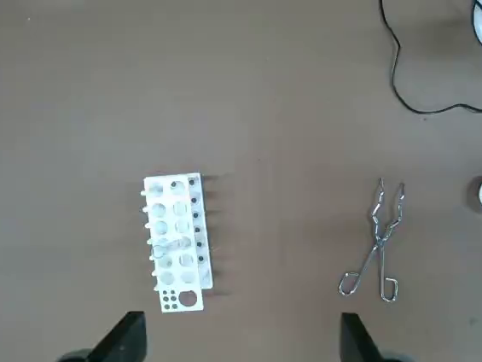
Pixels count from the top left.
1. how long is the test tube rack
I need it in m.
0.224
